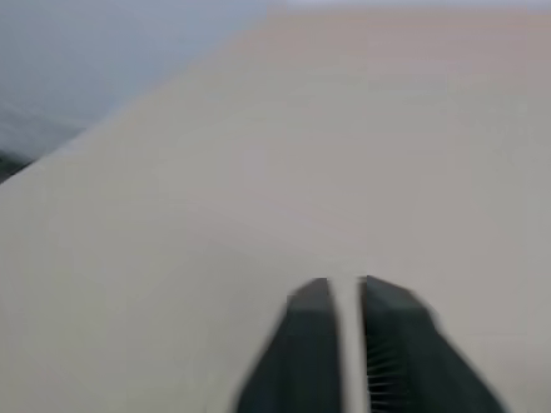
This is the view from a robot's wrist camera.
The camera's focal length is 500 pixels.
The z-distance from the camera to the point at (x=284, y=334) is 0.07 metres.
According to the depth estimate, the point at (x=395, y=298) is 0.08 metres from the camera.
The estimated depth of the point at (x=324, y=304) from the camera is 0.08 metres.
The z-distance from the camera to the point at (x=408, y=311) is 0.08 metres.
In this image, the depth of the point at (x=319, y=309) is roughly 0.08 metres.
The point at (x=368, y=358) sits 0.08 metres from the camera.
